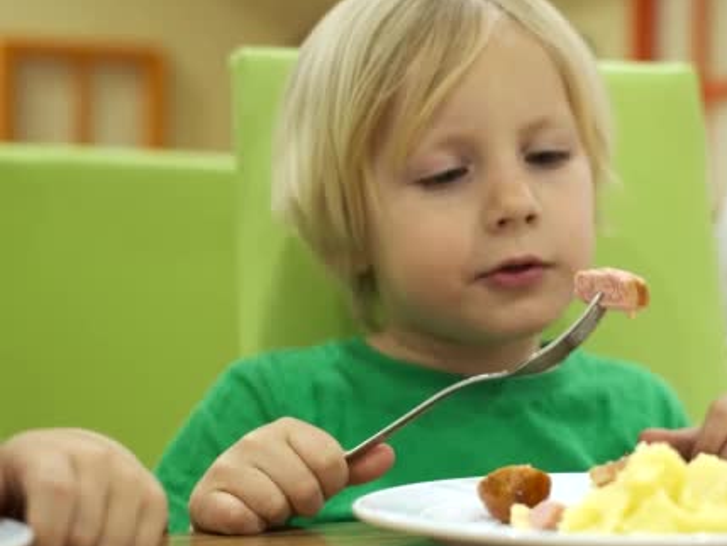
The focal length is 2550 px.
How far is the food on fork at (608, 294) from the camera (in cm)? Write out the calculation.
Edges: (574, 279), (649, 298)
Physical span ≈ 3.6 cm
Apparent span = √((649 − 574)² + (298 − 279)²) = 77 px
Distance from the camera = focal length × physical span ÷ apparent span = 2550 × 3.6 ÷ 77 = 119.2 cm
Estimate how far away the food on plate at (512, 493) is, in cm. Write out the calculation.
Edges: (486, 509), (547, 473)
Physical span ≈ 2.8 cm
Apparent span = √((547 − 486)² + (509 − 473)²) = 71 px
Distance from the camera = focal length × physical span ÷ apparent span = 2550 × 2.8 ÷ 71 = 100.6 cm
